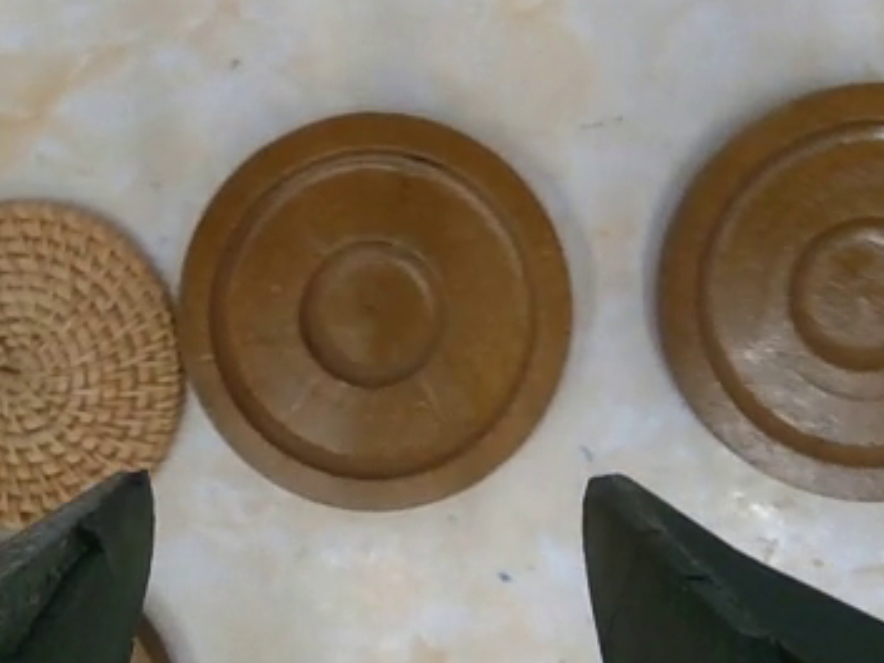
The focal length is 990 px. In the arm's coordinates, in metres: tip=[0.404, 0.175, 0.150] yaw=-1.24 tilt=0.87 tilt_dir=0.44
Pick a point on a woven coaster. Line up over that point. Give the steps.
Woven coaster: at (21, 360)
Spot straight below the gripper: (428, 418)
Error right in the image ≈ -0.119 m
Error up in the image ≈ 0.016 m
Image right, in the arm's axes = (cos(yaw), sin(yaw)) = (cos(-1.24), sin(-1.24)) = (0.325, -0.946)
Image up, in the arm's axes = (-sin(yaw), cos(yaw)) = (0.946, 0.325)
Move = error right · image right + error up · image up = -0.119 · (0.325, -0.946) + 0.016 · (0.946, 0.325) = (-0.024, 0.118) m
Goal = tip + move = (0.404, 0.175) + (-0.024, 0.118) = (0.380, 0.293) m
Distance to move = √((-0.024)² + 0.118²) = 0.120 m
Lined up to begin with (within 0.02 m)? 0.120 ≥ 0.02, so no
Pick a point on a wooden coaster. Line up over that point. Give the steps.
Wooden coaster: at (880, 259)
Spot straight below the gripper: (428, 418)
Error right in the image ≈ 0.120 m
Error up in the image ≈ 0.044 m
Image right, in the arm's axes = (cos(yaw), sin(yaw)) = (cos(-1.24), sin(-1.24)) = (0.325, -0.946)
Image up, in the arm's axes = (-sin(yaw), cos(yaw)) = (0.946, 0.325)
Move = error right · image right + error up · image up = 0.120 · (0.325, -0.946) + 0.044 · (0.946, 0.325) = (0.081, -0.099) m
Goal = tip + move = (0.404, 0.175) + (0.081, -0.099) = (0.485, 0.076) m
Distance to move = √(0.081² + (-0.099)²) = 0.128 m
Lined up to begin with (within 0.02 m)? 0.128 ≥ 0.02, so no
